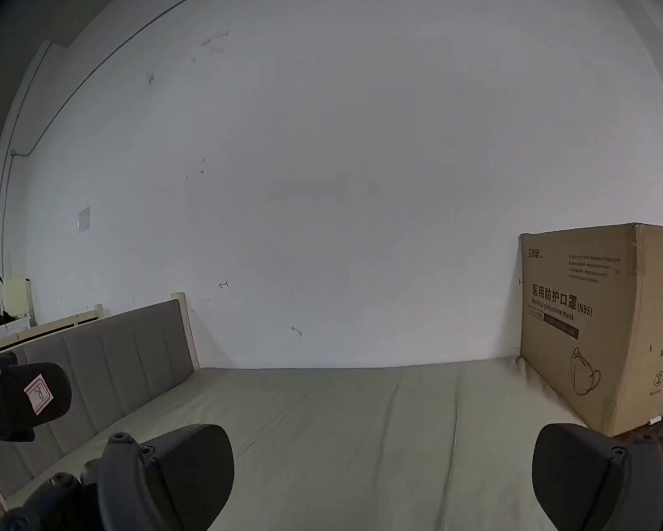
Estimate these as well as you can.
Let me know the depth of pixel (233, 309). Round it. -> ~1.18 m
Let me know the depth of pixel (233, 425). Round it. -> ~0.67 m
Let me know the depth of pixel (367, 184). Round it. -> ~1.01 m
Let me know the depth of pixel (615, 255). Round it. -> ~0.35 m
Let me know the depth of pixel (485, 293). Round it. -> ~0.91 m
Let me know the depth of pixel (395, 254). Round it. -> ~0.99 m
